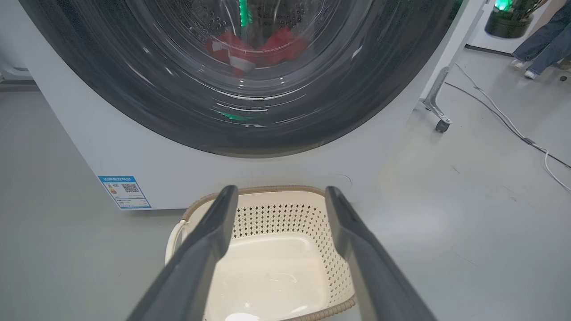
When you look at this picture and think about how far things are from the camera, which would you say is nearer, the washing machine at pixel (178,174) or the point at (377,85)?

The point at (377,85)

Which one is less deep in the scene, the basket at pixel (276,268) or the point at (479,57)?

The basket at pixel (276,268)

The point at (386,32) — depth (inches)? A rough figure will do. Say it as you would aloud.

Ten inches

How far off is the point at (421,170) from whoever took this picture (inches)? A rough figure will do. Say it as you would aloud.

Twenty-eight inches

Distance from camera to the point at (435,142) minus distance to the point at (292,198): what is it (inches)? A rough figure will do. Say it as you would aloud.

Eighteen inches

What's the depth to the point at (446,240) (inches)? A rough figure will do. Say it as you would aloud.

Twenty-one inches

